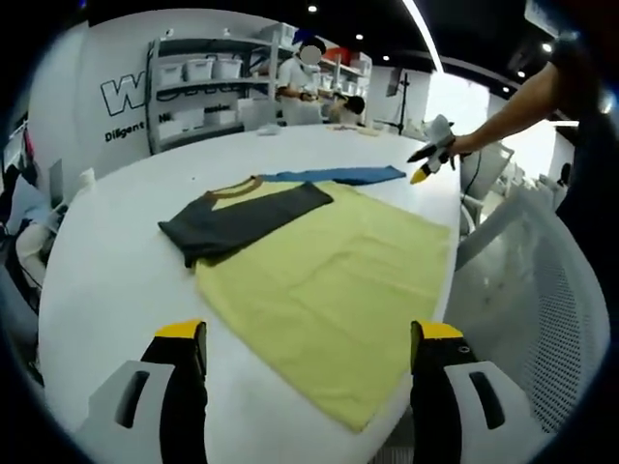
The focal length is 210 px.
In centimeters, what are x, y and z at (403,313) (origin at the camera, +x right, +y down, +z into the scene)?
(9.8, 8.9, 19.4)

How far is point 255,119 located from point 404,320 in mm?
2523

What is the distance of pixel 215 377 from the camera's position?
4.92 inches

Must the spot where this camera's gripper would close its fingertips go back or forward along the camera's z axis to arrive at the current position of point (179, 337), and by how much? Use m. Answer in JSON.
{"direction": "back", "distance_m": 0.050}

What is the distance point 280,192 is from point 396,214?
0.748 ft

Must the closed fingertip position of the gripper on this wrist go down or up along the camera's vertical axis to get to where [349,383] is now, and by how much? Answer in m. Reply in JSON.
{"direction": "down", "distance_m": 0.075}

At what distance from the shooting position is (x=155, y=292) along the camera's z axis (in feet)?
0.597

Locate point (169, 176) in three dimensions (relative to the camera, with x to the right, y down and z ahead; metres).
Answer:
(-0.420, -0.160, 0.478)

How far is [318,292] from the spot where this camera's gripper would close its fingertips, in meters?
0.091

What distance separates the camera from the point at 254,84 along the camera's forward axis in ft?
7.866

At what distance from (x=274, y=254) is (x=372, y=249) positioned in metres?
0.135

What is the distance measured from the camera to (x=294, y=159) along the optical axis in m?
0.614

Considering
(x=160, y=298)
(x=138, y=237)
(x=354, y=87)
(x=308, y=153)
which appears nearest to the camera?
(x=160, y=298)

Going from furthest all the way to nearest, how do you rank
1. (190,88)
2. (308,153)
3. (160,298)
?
(190,88) → (308,153) → (160,298)

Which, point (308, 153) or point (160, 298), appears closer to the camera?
point (160, 298)

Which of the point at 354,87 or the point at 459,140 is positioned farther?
the point at 354,87

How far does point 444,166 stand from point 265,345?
3.497ft

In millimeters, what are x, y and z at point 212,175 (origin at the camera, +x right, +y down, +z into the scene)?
(-264, -146, 477)

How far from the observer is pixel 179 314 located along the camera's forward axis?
168 millimetres

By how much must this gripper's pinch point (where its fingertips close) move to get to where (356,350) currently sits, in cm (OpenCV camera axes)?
(4.1, 5.7, 3.6)

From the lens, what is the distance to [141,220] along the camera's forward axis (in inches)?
11.56

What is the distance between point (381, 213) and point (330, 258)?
167mm

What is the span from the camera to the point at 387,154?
32.87 inches

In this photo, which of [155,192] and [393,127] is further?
[393,127]

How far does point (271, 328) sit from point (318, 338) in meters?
0.045

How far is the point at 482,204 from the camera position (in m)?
0.728

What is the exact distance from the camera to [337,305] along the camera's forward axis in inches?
7.91
